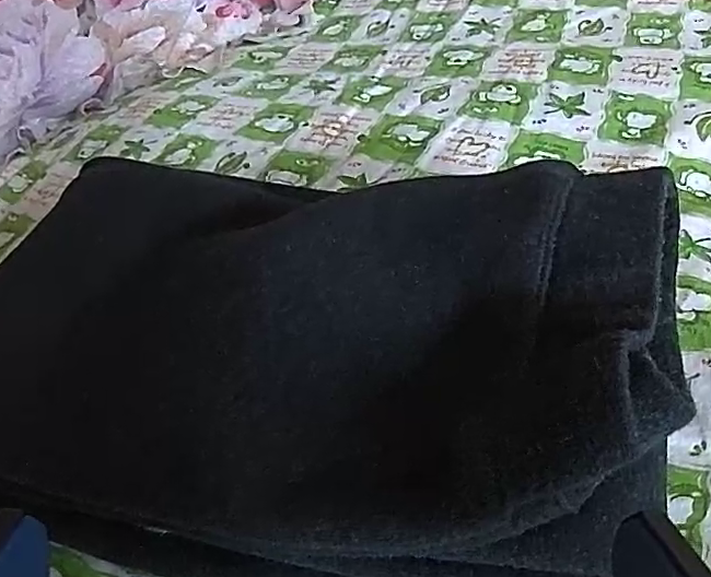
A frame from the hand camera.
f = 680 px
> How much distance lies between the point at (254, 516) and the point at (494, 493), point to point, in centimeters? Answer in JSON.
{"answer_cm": 5.4}
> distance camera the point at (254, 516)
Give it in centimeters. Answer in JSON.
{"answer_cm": 14.5}
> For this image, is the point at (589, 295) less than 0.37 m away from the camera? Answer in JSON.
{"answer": true}
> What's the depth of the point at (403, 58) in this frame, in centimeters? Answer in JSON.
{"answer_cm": 43.9}
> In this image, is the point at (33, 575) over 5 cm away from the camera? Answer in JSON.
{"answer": true}
